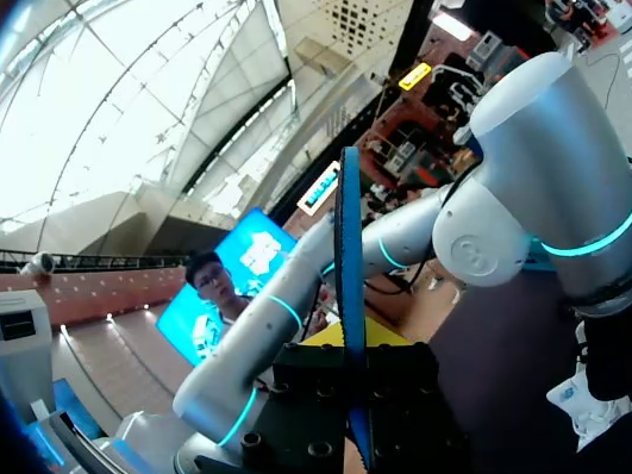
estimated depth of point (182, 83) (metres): 3.45
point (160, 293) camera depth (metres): 3.49
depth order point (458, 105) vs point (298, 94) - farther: point (298, 94)
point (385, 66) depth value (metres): 5.36
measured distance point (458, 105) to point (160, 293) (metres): 7.06
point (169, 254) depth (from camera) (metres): 5.56
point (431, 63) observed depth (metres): 4.74
